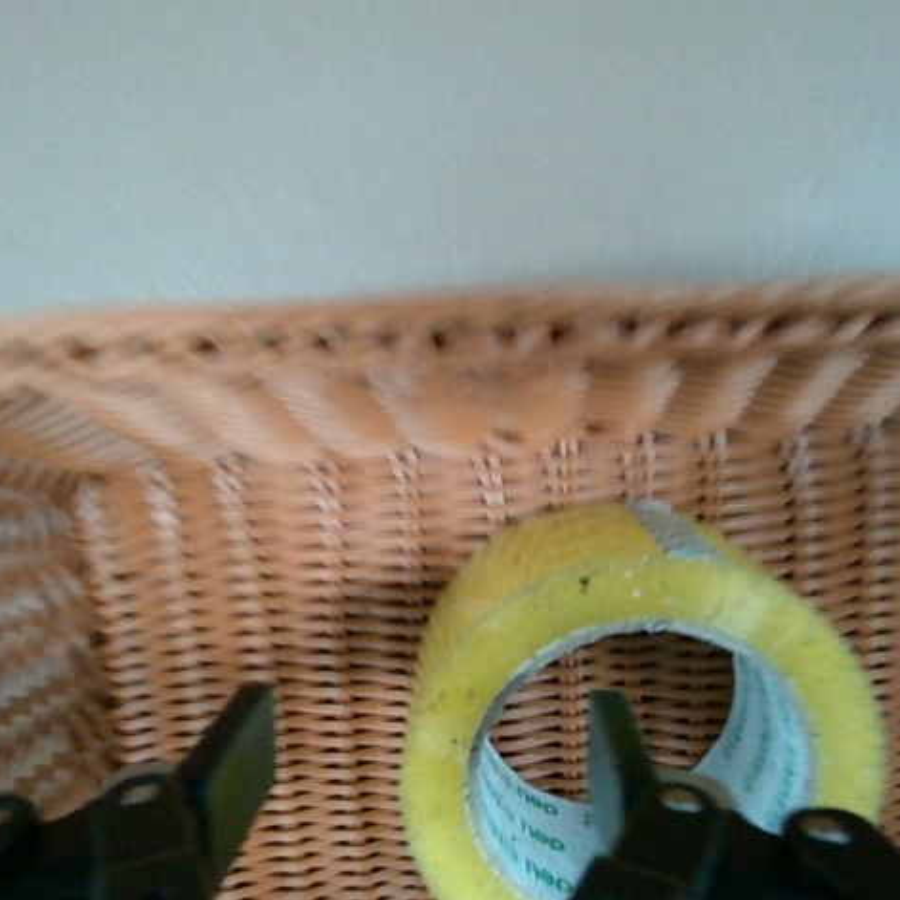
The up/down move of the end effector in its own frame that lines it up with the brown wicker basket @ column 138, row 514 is 44 mm up.
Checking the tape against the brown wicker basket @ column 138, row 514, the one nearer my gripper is the tape.
